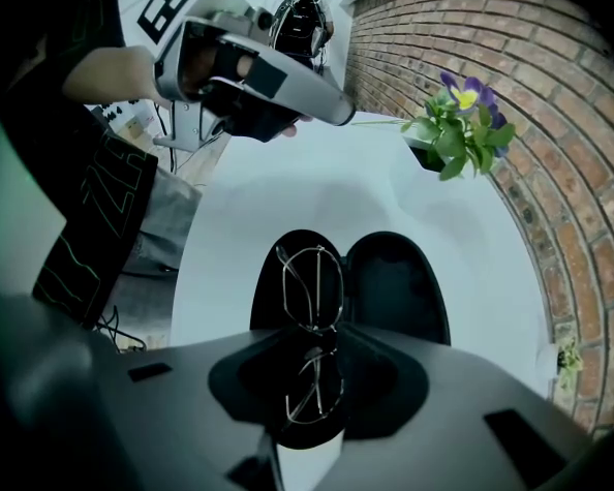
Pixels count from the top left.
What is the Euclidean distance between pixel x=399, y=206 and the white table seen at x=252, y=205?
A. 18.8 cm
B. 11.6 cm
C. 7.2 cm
A
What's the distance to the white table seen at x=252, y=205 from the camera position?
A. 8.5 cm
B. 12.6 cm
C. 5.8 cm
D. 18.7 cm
D
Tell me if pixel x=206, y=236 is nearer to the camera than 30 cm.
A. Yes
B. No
A
